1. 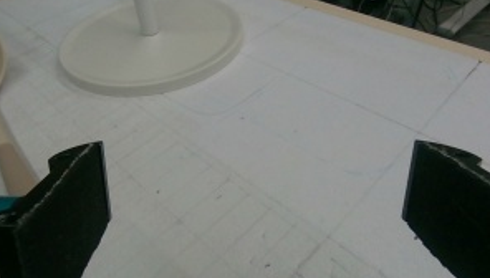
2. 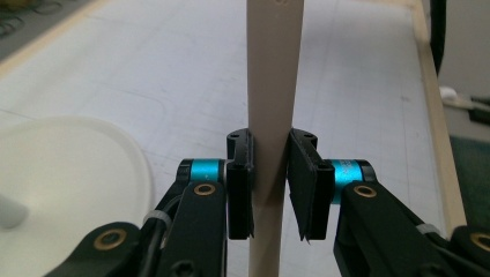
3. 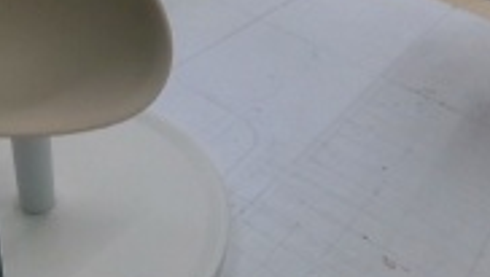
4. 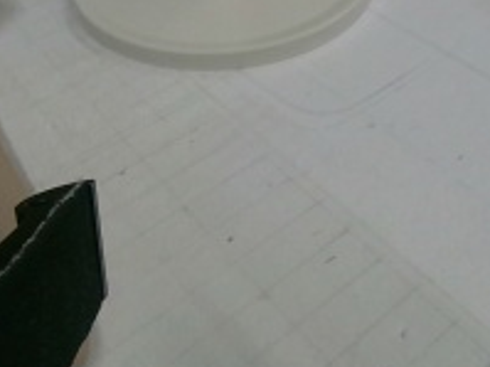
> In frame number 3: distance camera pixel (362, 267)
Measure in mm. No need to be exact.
328
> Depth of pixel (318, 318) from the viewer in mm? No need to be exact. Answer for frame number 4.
208
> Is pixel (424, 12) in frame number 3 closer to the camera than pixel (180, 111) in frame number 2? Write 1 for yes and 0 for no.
0
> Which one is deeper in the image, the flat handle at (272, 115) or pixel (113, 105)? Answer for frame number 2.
pixel (113, 105)
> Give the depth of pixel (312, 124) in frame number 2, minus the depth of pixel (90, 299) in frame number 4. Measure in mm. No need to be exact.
184
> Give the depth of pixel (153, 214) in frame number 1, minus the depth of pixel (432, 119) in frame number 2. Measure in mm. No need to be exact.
-42
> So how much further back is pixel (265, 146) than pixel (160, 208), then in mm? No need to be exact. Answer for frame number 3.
77
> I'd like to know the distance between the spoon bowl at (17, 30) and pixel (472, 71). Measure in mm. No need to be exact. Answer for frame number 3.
428
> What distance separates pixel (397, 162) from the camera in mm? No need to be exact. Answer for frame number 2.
246
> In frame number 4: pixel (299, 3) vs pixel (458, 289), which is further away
pixel (299, 3)
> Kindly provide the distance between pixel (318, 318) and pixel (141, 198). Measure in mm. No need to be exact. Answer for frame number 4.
101
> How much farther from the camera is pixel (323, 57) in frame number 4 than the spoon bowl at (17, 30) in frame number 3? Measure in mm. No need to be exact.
101
